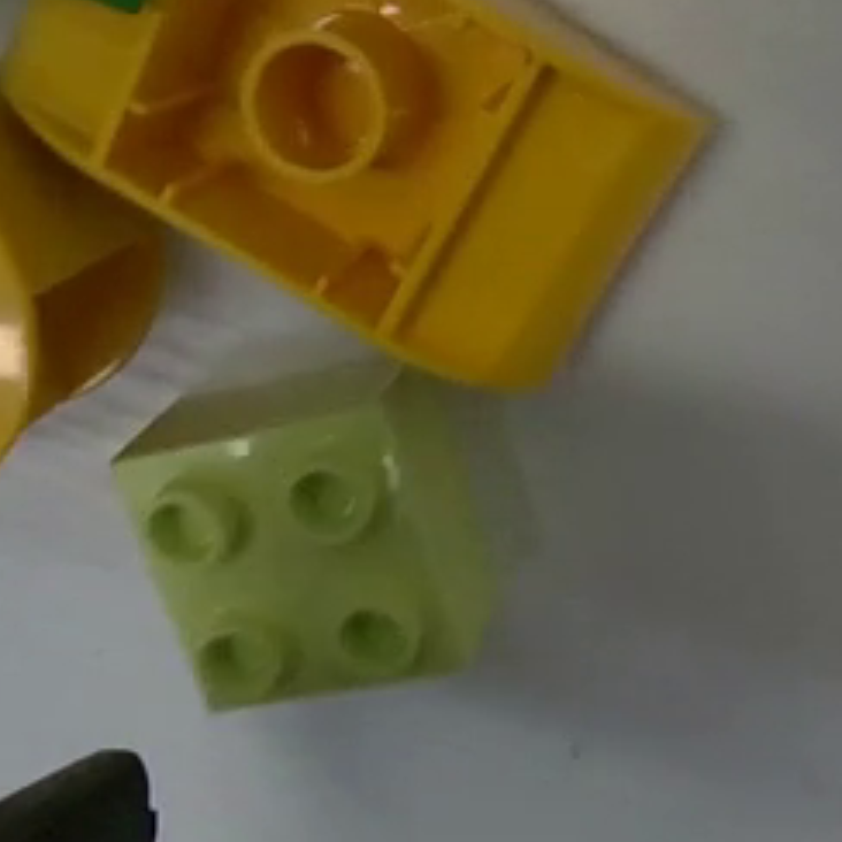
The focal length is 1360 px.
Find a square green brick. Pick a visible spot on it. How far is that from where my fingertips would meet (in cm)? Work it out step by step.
Where the fingertips would meet: pixel (501, 785), depth ≈ 14.9 cm
Square green brick: pixel (305, 519), depth ≈ 14.0 cm
Ahead = object depth − fingertip depth = 14.0 − 14.9 = -0.9 cm
Right of the fingertips ≈ -2.0 cm
Down from the fingertips ≈ -2.9 cm
Total distance = √(ahead² + right² + down²) = √((-0.9)² + (-2.0)² + (-2.9)²) = 3.6 cm
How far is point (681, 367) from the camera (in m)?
0.149
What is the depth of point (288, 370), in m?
0.154
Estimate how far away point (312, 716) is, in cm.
17.6
